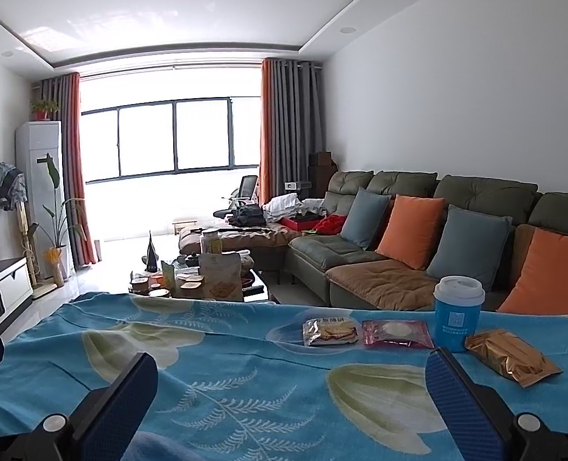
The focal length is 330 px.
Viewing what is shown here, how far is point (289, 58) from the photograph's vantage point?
3720 millimetres

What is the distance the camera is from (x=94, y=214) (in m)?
4.282

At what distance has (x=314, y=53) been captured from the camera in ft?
11.682

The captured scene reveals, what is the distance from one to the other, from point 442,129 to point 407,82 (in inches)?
23.05

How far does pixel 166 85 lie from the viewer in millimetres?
4314

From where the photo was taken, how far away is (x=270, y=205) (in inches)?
128.83

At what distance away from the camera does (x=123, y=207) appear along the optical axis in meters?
4.637

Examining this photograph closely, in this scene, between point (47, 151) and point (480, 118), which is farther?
point (47, 151)

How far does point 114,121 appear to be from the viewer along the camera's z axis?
446.1 cm

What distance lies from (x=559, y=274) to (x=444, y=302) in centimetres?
99.1

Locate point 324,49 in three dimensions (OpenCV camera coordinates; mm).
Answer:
(459, -2114, 3417)

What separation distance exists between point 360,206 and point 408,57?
132.6 cm

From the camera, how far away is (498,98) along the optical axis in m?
1.528

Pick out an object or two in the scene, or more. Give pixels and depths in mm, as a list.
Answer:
- cracker packet [329, 332]: 365 mm
- cluttered coffee table [197, 280]: 1150 mm
- pink packet [397, 335]: 358 mm
- gold wrapper [512, 357]: 262 mm
- blue paper cup [458, 313]: 312 mm
- blue flowered cloth [288, 456]: 197 mm

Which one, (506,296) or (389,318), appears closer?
(389,318)

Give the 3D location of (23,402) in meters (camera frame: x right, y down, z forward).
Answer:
(-0.260, 0.160, 0.217)

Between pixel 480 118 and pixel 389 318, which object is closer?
pixel 389 318

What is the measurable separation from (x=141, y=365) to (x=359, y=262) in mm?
1787
